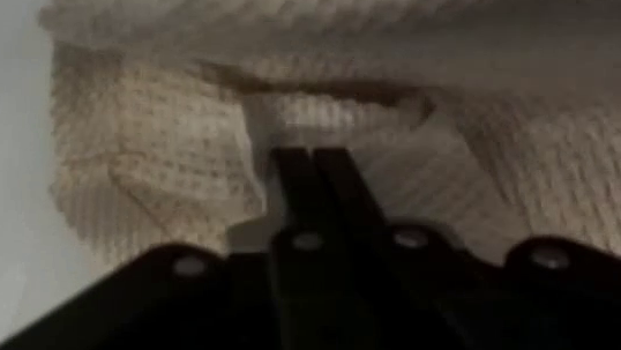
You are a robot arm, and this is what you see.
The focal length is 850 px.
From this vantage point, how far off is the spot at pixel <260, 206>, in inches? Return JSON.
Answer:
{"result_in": 7.0}
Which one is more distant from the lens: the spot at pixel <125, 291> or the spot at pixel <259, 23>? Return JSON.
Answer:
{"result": "spot at pixel <259, 23>"}
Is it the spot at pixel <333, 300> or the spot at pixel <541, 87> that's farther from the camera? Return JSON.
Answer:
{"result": "spot at pixel <541, 87>"}
